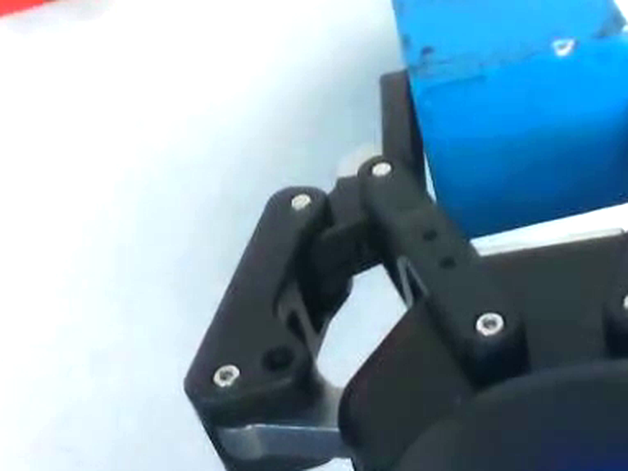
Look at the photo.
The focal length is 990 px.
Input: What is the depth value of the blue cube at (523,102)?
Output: It's roughly 20.1cm from the lens.
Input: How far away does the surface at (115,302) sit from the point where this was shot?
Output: I'd estimate 40.7cm.
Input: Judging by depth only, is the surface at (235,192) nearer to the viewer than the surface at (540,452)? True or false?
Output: false
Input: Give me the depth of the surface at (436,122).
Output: Around 20.4cm.
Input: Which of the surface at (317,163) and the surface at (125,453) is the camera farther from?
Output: The surface at (125,453), I'd say.
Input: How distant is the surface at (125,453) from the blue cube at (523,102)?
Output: Estimated: 30.9cm.
